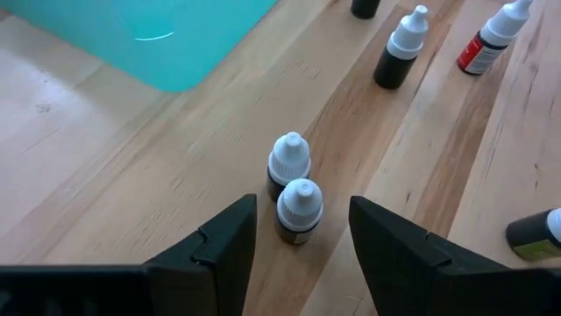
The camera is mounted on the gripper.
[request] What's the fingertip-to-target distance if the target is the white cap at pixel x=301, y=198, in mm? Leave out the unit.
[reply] 13
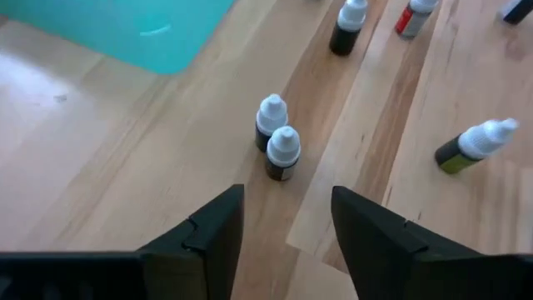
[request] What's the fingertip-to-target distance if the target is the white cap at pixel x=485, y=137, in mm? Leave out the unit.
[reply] 113
